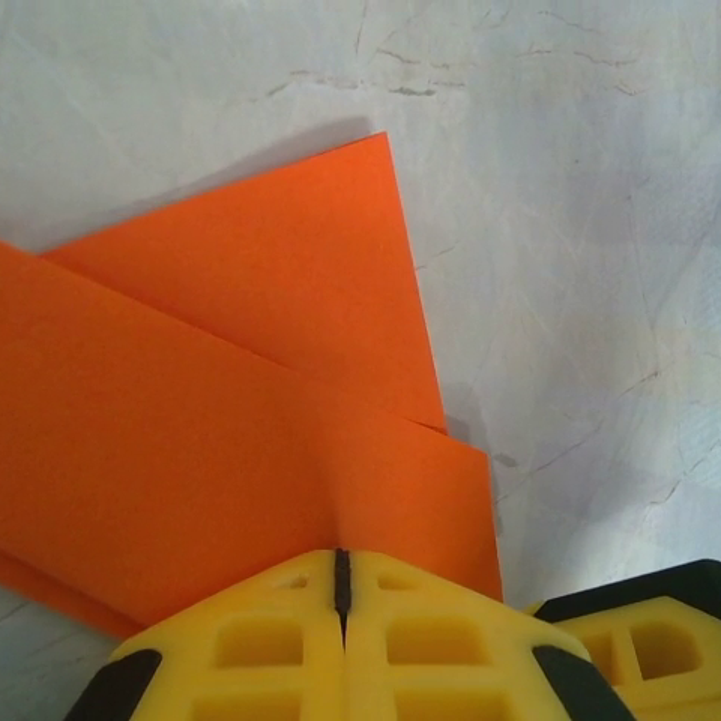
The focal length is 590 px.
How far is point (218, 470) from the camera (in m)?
0.07
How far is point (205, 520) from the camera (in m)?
0.07
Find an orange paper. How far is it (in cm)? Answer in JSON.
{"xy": [84, 436], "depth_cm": 6.2}
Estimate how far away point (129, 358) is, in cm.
6.4
